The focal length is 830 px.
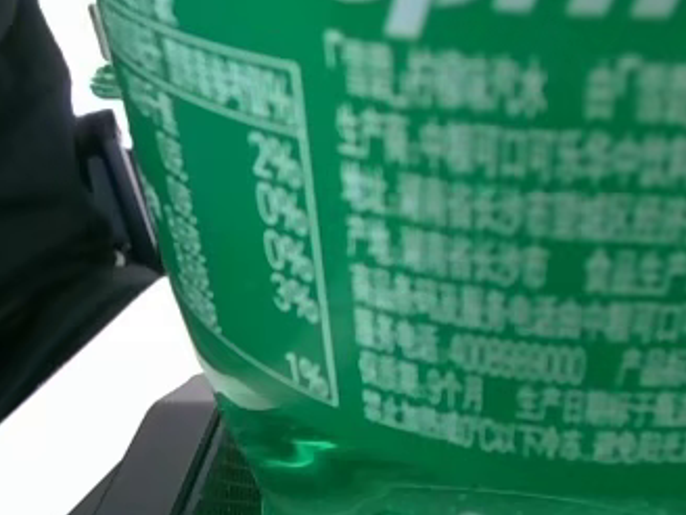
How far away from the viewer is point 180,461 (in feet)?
0.228

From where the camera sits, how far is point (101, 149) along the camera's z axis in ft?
2.632

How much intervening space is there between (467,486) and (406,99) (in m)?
0.027

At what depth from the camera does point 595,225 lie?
0.157ft

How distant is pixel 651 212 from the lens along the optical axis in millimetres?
47

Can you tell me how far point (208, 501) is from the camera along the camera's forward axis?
6.7 cm

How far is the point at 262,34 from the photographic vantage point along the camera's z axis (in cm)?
5.1

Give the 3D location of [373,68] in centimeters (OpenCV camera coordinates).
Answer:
(0.2, -1.1, 4.8)

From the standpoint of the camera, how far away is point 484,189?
1.91 inches

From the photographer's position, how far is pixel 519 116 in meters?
0.046

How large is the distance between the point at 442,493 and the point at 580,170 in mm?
25

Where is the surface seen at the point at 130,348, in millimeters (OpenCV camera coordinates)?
(-71, 31, 290)

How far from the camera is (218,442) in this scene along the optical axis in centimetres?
7.2

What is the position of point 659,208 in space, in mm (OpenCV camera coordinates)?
(18, -3, 46)
